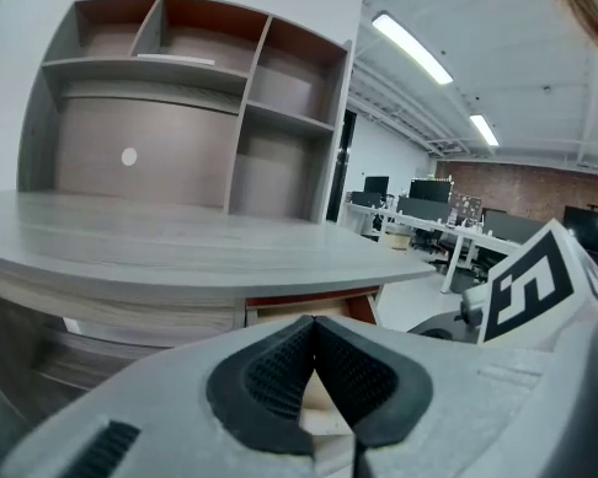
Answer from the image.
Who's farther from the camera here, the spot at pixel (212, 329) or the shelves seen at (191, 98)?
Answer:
The shelves seen at (191, 98).
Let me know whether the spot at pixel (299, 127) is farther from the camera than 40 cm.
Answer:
Yes.
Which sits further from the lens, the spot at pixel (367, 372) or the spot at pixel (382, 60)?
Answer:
The spot at pixel (382, 60).
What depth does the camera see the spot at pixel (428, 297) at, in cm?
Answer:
Approximately 169.6 cm.
